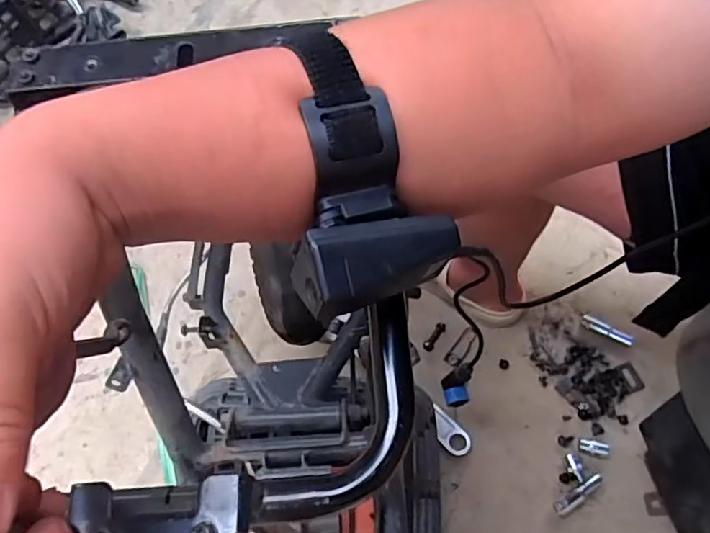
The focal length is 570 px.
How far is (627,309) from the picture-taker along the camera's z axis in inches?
35.90

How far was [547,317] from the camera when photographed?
91.8 cm

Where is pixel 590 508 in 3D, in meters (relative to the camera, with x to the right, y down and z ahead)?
(0.322, 0.331, 0.783)

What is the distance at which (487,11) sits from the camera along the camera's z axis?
9.80 inches

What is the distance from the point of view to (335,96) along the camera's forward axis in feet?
0.75

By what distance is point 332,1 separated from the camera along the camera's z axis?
1.35 m

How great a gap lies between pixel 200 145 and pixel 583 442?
0.78 meters

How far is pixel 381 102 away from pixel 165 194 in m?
0.09

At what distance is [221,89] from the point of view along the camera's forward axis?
0.22 meters

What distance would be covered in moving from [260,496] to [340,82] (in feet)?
0.58

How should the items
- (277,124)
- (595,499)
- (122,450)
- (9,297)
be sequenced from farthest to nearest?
(122,450) > (595,499) > (277,124) > (9,297)

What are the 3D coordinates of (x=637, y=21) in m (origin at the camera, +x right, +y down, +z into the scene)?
(0.115, -0.099, 0.233)

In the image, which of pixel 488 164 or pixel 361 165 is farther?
pixel 488 164

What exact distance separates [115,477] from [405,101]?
80.4cm

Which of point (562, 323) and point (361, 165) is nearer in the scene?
point (361, 165)

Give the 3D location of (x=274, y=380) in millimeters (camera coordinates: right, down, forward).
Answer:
(-85, 120, 604)

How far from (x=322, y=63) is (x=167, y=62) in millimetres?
135

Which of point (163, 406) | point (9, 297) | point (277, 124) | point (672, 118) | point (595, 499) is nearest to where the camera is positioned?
point (9, 297)

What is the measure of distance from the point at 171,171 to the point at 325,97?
0.218ft

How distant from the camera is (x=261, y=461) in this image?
540 millimetres

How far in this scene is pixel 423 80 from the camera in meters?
0.24

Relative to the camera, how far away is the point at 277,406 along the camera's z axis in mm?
588

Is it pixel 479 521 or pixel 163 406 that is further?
pixel 479 521
